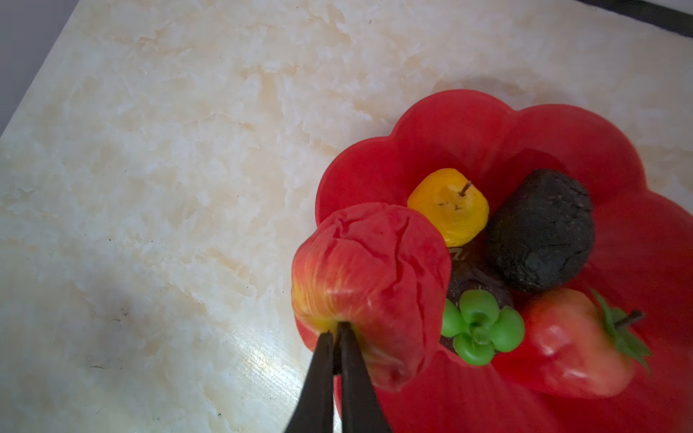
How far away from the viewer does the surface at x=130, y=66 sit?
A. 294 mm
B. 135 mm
A
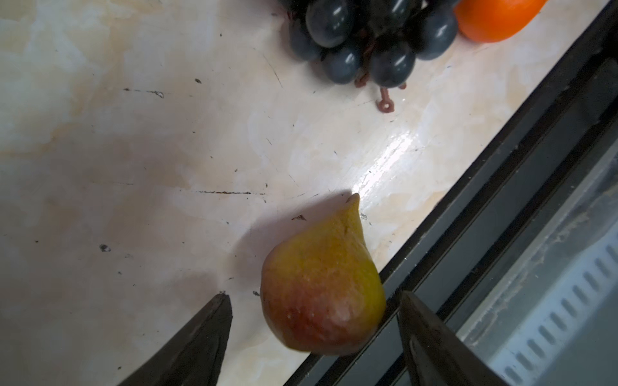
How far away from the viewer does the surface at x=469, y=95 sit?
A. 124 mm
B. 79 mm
A
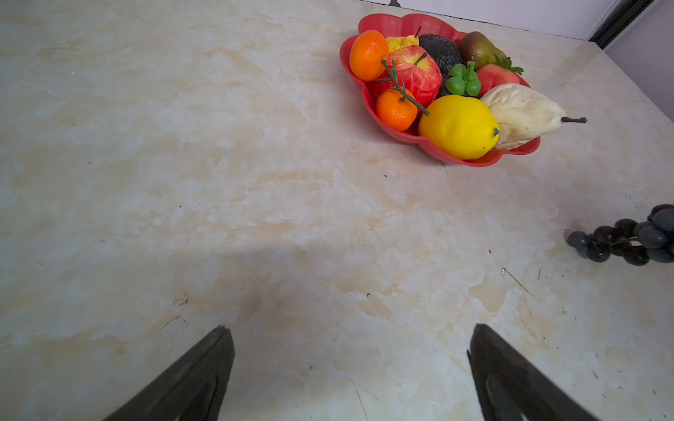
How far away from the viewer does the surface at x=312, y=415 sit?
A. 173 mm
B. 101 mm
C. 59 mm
A
